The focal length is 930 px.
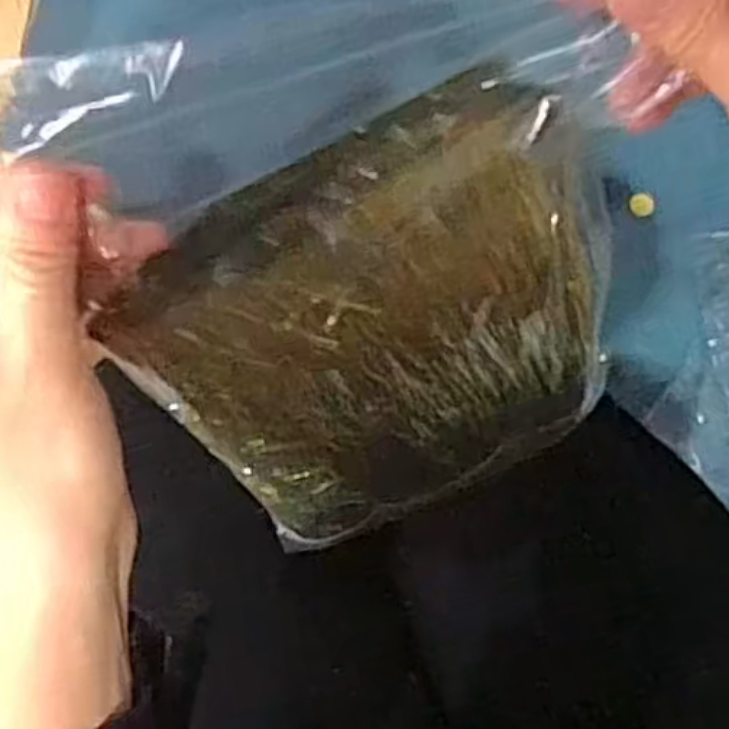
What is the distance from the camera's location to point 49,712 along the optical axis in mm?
262

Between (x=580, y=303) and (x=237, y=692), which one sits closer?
(x=580, y=303)

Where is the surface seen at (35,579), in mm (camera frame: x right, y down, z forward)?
(-90, 59, 253)

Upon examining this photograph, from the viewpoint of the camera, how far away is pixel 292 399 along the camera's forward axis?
33.4cm

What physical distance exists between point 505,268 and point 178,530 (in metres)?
0.217

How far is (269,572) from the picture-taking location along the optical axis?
46.8cm

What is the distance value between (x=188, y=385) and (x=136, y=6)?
1.041 m

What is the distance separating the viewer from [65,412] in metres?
0.254

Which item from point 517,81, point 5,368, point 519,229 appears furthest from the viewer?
point 519,229

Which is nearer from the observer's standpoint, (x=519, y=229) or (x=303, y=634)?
(x=519, y=229)

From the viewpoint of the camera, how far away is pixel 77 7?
1.183 meters

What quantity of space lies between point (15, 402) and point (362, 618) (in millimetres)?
284

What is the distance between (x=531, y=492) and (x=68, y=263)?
35.0 centimetres

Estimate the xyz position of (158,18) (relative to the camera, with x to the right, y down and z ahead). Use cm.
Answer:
(-27.8, -46.8, 123.2)

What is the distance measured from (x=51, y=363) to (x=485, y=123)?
153mm

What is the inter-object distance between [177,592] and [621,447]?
0.873 feet

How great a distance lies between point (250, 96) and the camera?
0.271m

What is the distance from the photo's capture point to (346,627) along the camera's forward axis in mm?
482

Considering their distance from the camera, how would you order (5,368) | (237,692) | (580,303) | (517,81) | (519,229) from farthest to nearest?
(237,692) > (580,303) > (519,229) > (517,81) > (5,368)

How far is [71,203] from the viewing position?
249mm

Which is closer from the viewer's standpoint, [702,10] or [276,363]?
[702,10]

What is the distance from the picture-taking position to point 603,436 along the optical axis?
548mm

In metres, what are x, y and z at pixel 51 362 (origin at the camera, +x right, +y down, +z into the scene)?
(-0.086, -0.001, 0.253)
